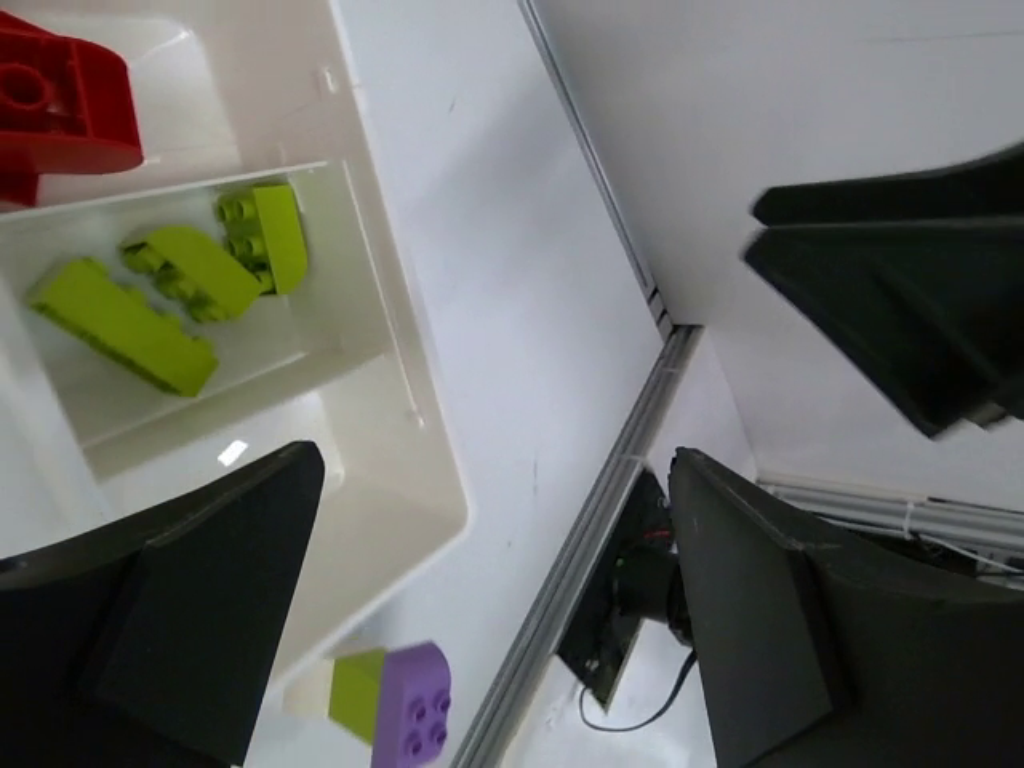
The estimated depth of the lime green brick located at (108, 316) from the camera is 23.0 centimeters.
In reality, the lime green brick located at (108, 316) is 2.7 centimeters wide.
